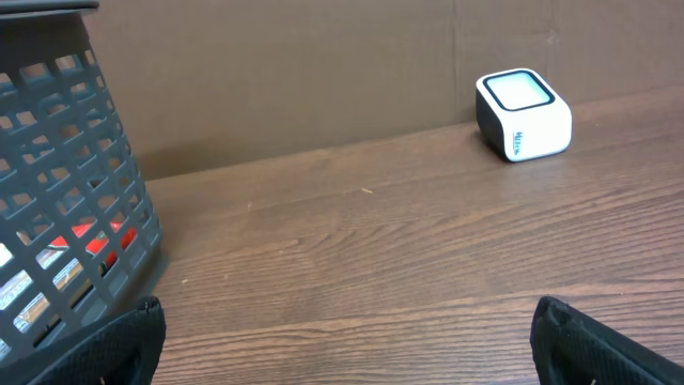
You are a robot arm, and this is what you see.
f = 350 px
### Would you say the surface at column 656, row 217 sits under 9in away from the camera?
No.

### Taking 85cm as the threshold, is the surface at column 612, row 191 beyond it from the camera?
No.

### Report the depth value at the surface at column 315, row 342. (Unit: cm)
28.8cm.

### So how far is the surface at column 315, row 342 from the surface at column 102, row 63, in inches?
23.9in.

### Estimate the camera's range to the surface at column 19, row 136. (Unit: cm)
24.5cm.

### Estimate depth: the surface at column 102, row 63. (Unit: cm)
59.2cm.

